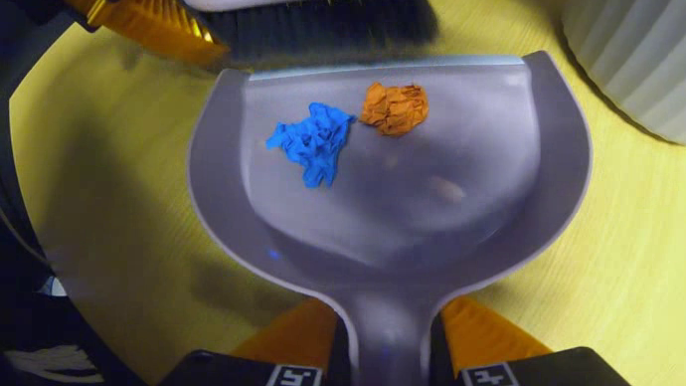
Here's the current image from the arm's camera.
<question>In the image, to move the lilac dustpan to the crumpled orange paper ball, is the direction down or up?
(a) down
(b) up</question>
<answer>b</answer>
<question>Is the crumpled orange paper ball more than 5 cm wide?
(a) Yes
(b) No</question>
<answer>b</answer>
